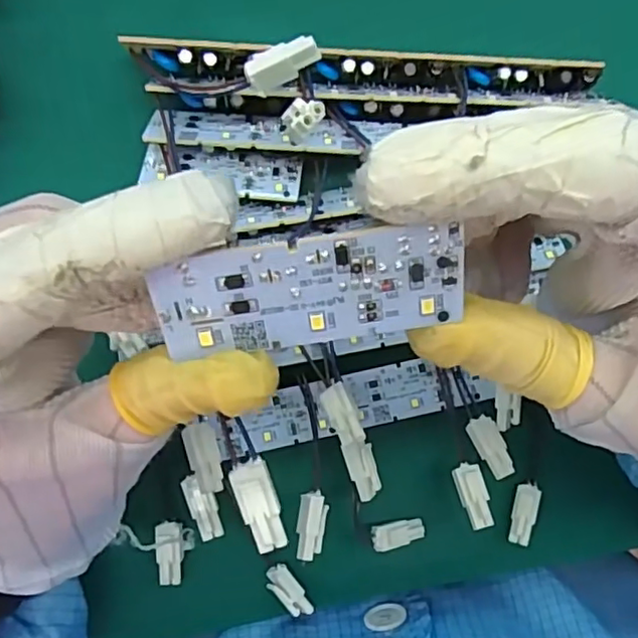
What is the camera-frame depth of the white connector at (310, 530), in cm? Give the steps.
Opposite edges: (316, 490), (306, 562)
True size parallel to the image plane ~ 2.9 cm
Apparent size = sqrt((316 - 306)**2 + (562 - 490)**2) = 73 px
Focal length ~ 620 px
Distance from the camera = focal length * true size / apparent size = 620 * 2.9 / 73 = 24.6 cm
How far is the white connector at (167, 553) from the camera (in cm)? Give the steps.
Opposite edges: (167, 521), (170, 586)
True size parallel to the image plane ~ 2.8 cm
Apparent size = sqrt((170 - 167)**2 + (586 - 521)**2) = 65 px
Distance from the camera = focal length * true size / apparent size = 620 * 2.8 / 65 = 26.7 cm
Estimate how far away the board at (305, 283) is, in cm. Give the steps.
Opposite edges: (155, 309), (463, 265)
True size parallel to the image plane ~ 6.5 cm
Apparent size = sqrt((463 - 155)**2 + (309 - 265)**2) = 311 px
Distance from the camera = focal length * true size / apparent size = 620 * 6.5 / 311 = 13.0 cm
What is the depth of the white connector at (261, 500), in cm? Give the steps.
Opposite edges: (244, 462), (275, 549)
True size parallel to the image plane ~ 2.6 cm
Apparent size = sqrt((275 - 244)**2 + (549 - 462)**2) = 92 px
Distance from the camera = focal length * true size / apparent size = 620 * 2.6 / 92 = 17.5 cm
